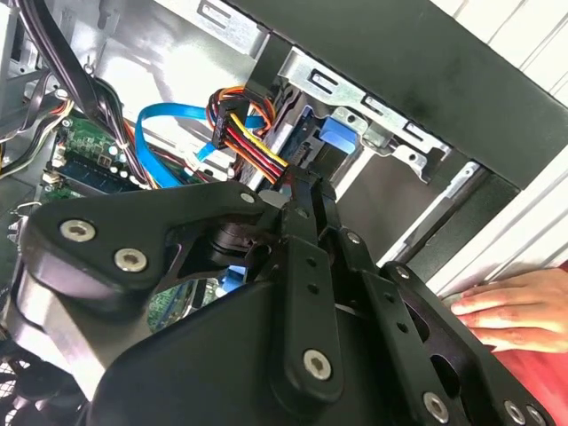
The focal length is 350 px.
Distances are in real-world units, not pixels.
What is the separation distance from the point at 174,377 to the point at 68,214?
1.62 inches

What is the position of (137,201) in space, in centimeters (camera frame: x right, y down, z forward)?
(-3.6, -0.2, 8.7)

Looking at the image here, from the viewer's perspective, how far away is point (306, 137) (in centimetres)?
16.8

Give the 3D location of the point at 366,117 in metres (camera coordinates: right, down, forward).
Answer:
(0.038, -0.042, 0.160)

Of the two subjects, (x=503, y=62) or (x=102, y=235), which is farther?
(x=503, y=62)

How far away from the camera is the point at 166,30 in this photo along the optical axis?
280mm

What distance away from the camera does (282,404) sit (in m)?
0.063

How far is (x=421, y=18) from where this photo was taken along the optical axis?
0.408ft

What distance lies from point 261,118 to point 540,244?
37.0 centimetres

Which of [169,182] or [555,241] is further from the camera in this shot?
[555,241]

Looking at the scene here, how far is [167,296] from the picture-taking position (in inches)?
15.99

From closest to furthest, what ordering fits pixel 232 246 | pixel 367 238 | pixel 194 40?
pixel 232 246 < pixel 367 238 < pixel 194 40

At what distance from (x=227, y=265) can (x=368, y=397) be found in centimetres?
6.2

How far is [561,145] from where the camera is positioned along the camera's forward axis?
149 mm

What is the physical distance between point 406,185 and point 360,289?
143 mm

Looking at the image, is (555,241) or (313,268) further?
(555,241)

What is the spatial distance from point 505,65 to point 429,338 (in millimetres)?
106

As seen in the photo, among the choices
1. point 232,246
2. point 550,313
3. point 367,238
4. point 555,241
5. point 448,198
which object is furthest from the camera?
point 555,241

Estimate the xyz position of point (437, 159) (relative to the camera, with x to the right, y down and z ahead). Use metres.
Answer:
(0.071, -0.023, 0.160)

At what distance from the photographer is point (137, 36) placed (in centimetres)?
28.2

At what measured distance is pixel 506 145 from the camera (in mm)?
148

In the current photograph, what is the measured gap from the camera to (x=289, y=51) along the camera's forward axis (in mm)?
133

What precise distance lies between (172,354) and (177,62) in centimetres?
28.4
